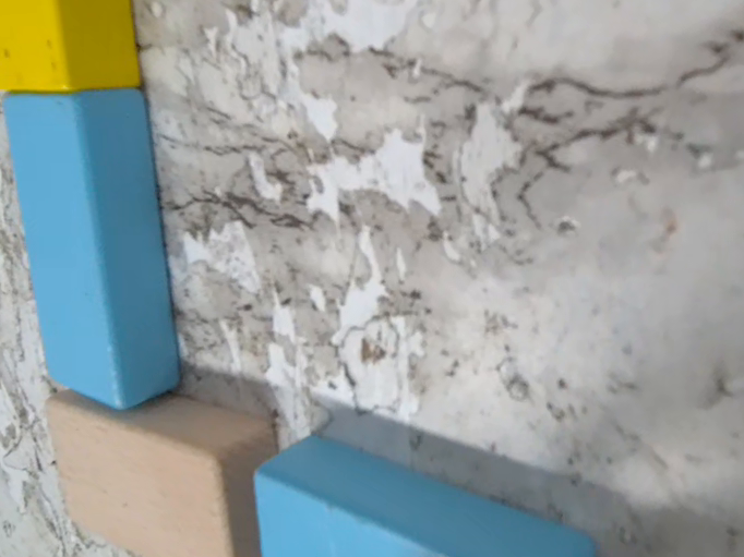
Query: If a level laser beam moves upward across the image from its bottom, which of the tan block at x=162, y=463 or the spine light blue block at x=81, y=136 does it cross first?
Result: The tan block
Query: Say the tan block at x=162, y=463 is blown rightward. Does it drift toward the edge or the middle of the image?
Result: The middle
